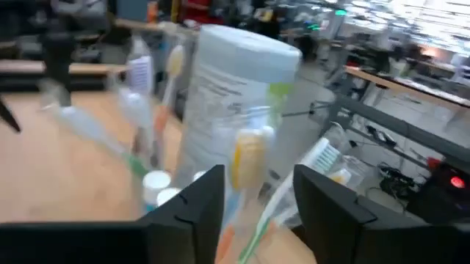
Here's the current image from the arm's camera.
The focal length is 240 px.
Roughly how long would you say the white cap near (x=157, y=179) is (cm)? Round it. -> 3
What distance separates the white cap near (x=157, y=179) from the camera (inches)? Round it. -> 8
